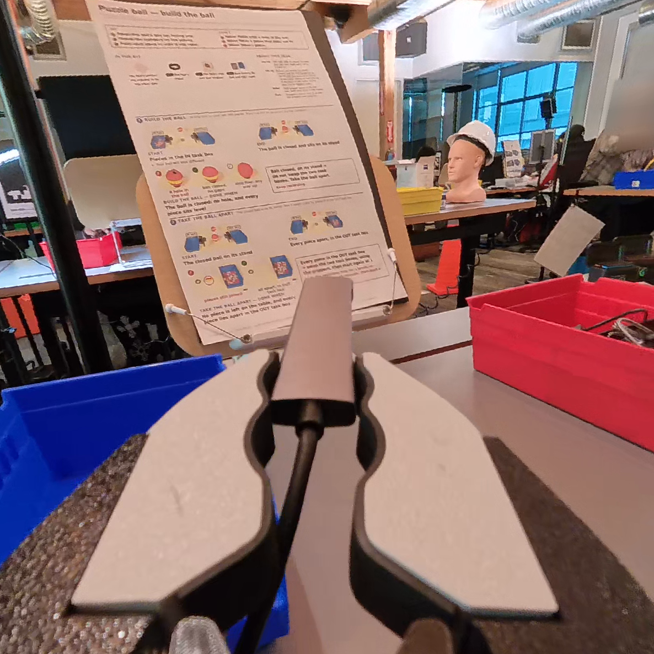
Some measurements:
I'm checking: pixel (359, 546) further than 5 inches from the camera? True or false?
False.

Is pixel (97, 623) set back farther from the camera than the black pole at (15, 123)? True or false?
False.

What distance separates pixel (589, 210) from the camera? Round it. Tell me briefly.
Pixel (589, 210) lies at roughly 139 inches from the camera.

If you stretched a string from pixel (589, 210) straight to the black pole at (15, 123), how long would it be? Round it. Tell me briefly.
Pixel (589, 210) and the black pole at (15, 123) are 146 inches apart.

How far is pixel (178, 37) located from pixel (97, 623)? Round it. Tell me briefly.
The direct distance between pixel (178, 37) and pixel (97, 623) works out to 27 inches.

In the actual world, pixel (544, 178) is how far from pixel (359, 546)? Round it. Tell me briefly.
distance from pixel (544, 178) to pixel (359, 546) is roughly 223 inches

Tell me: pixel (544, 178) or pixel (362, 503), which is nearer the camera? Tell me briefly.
For pixel (544, 178) versus pixel (362, 503), closer to the camera is pixel (362, 503).

